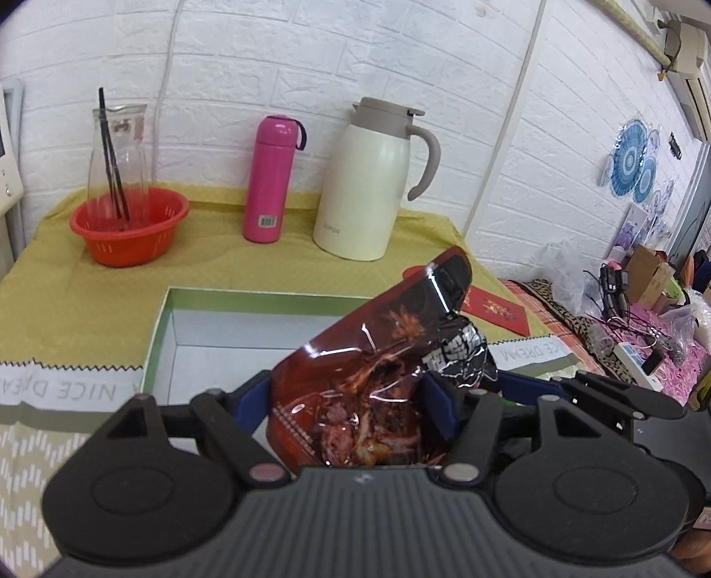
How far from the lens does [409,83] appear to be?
19.86 inches

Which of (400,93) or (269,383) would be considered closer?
(269,383)

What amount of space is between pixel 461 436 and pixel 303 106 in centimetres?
54.2

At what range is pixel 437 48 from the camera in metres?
0.473

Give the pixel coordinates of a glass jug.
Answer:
(118, 156)

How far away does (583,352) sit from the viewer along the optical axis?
0.641 m

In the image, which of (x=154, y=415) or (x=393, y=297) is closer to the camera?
(x=154, y=415)

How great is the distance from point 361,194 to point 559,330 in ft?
1.858

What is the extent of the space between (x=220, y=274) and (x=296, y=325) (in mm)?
168

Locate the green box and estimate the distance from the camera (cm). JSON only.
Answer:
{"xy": [156, 338], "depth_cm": 20.5}

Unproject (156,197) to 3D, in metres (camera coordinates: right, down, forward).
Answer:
(-0.331, -0.156, 0.430)

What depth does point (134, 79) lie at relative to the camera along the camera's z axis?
1.082ft

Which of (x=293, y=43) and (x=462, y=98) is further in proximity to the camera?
(x=462, y=98)

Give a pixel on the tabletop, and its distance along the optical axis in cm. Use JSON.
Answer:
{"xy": [213, 271], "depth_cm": 40.6}

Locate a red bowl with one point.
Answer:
(129, 227)

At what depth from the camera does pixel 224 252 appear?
451 mm

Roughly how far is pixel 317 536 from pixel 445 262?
0.156m

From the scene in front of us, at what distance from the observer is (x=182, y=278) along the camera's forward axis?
1.219ft

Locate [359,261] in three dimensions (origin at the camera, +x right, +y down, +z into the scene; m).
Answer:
(-0.012, -0.057, 0.544)

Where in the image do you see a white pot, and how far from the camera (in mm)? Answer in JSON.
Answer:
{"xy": [373, 178], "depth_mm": 476}

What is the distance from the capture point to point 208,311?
271 mm

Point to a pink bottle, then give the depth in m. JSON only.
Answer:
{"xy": [271, 178], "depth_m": 0.456}

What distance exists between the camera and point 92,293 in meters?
0.293
